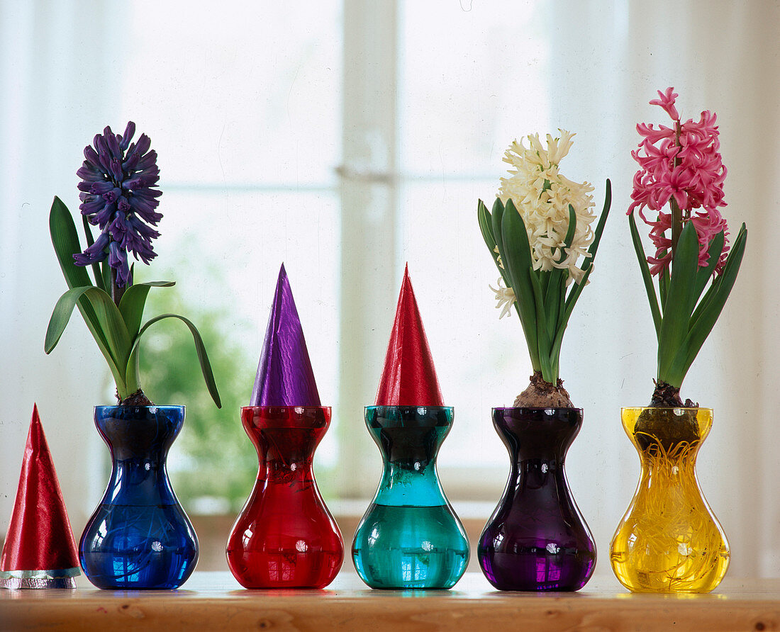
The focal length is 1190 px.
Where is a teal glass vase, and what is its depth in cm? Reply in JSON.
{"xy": [410, 506], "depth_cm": 94.2}
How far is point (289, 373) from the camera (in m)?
0.966
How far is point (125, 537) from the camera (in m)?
0.928
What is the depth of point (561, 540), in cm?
91.7
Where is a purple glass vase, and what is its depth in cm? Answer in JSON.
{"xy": [537, 506], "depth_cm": 93.1}
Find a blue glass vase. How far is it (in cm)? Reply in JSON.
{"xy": [138, 504], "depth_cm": 94.3}
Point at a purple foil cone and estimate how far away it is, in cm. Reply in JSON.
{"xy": [285, 357], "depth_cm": 97.0}
